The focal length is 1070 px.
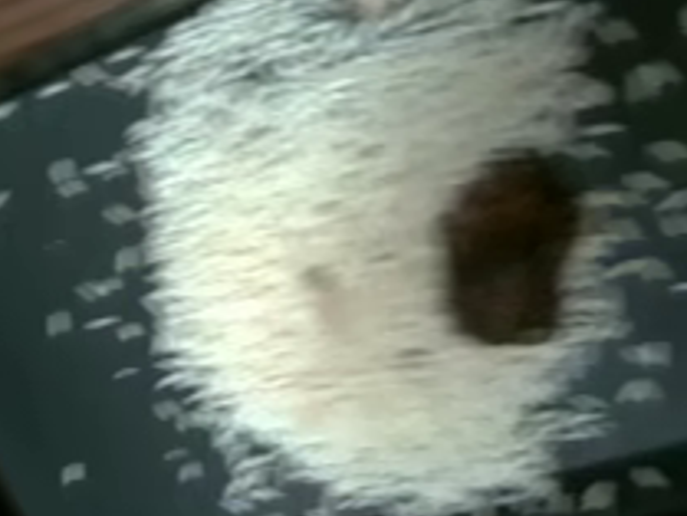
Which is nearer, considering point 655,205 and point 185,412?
point 655,205

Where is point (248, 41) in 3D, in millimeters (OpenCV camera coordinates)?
(-24, -53, 258)

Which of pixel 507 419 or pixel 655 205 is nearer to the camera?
pixel 655 205

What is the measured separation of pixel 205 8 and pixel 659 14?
0.334ft

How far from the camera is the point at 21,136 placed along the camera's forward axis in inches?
10.84

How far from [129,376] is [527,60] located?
13.7cm

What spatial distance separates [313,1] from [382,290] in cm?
7.4

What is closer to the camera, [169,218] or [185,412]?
[169,218]

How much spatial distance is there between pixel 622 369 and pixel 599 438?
0.02 m

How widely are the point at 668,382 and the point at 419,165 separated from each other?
0.08m

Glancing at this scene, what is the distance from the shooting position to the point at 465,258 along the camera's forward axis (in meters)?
0.27

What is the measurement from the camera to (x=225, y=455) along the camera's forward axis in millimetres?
305

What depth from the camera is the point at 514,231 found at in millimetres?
263

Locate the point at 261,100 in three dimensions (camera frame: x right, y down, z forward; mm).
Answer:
(-21, -39, 263)

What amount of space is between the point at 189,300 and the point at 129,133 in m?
0.05

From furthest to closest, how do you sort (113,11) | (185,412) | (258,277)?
(185,412) → (258,277) → (113,11)

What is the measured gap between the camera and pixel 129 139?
0.27 m

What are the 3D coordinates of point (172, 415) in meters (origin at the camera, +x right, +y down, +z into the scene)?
(-0.049, 0.045, 0.302)

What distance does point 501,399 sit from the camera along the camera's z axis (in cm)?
28.5

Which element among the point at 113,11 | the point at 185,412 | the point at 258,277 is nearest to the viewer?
the point at 113,11

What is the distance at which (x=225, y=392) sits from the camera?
0.30 metres

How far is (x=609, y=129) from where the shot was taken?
25.6cm

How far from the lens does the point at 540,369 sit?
0.28 meters
